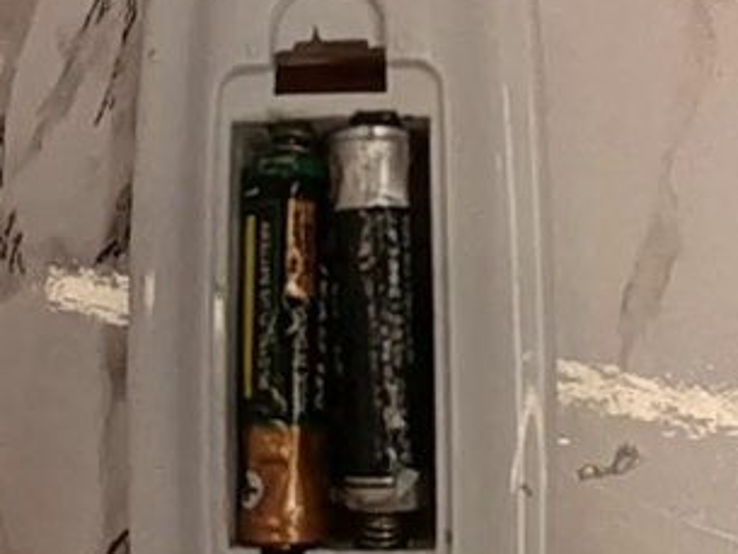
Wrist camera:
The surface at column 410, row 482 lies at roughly 0.081 m from the camera.
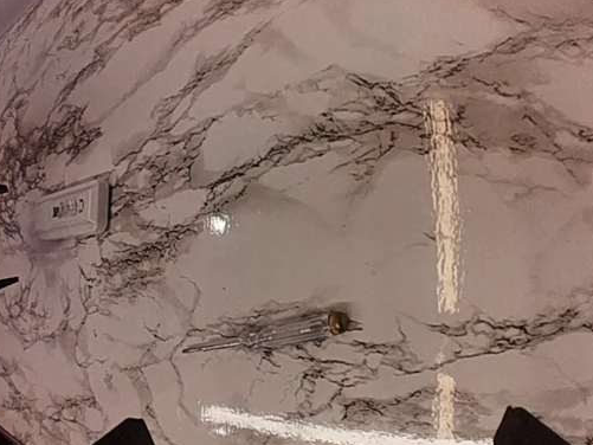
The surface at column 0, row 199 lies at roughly 0.495 m from the camera.
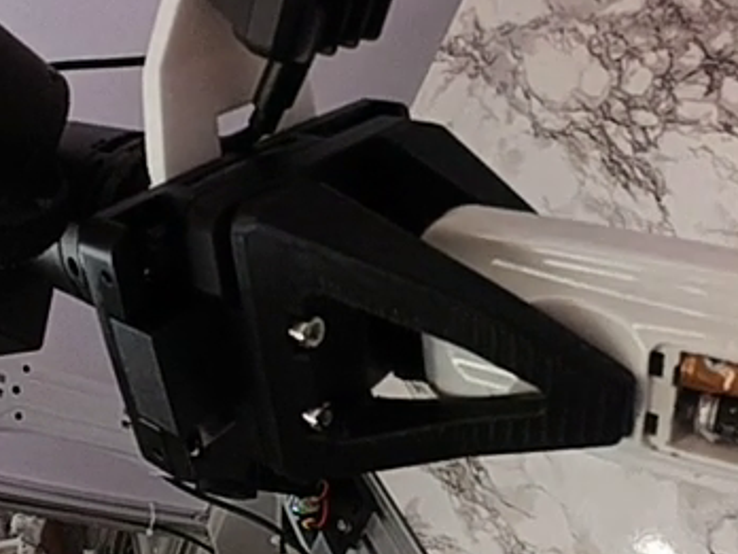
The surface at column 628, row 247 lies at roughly 0.125 m from the camera.
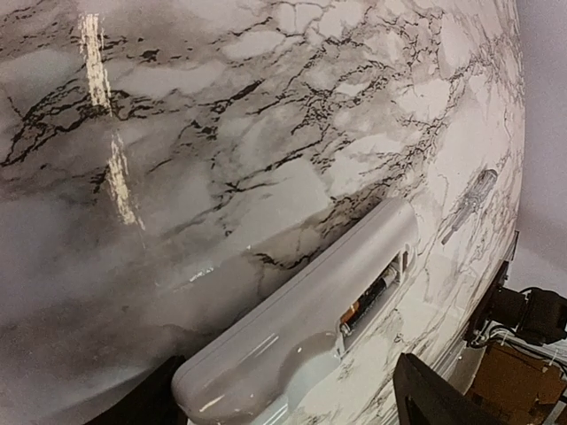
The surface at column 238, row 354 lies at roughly 0.081 m from the camera.
